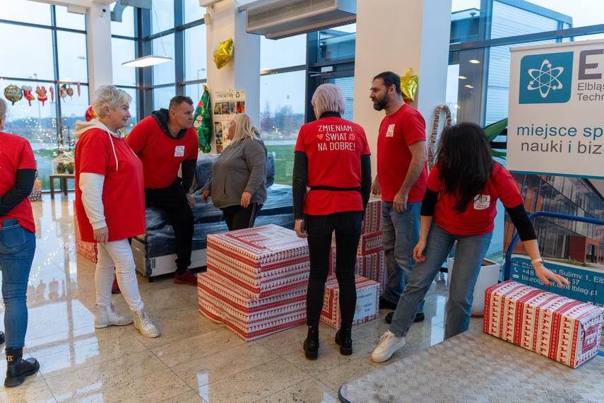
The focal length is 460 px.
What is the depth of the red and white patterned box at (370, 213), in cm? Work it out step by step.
Opposite edges: (373, 197), (371, 232)
Physical size ≈ 27.8 cm
Apparent size = √((373 - 371)² + (232 - 197)²) = 35 px
Distance from the camera = focal length × physical size / apparent size = 460 × 27.8 / 35 = 365.4 cm
